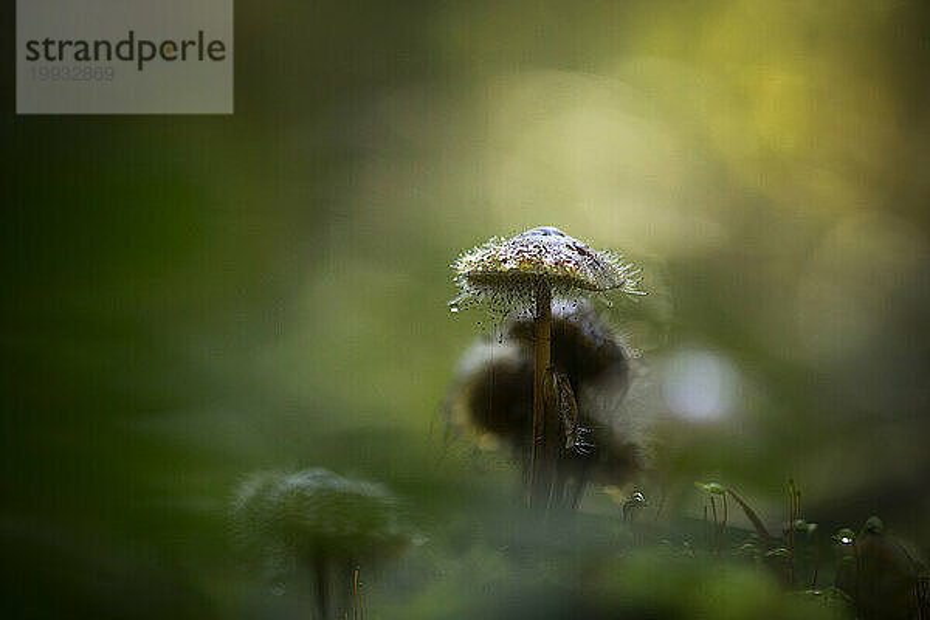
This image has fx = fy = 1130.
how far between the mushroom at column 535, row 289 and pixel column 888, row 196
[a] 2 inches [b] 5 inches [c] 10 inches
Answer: [a]
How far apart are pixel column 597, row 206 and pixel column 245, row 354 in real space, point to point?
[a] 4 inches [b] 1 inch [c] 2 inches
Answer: [c]
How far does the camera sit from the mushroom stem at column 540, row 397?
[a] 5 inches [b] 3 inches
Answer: [a]
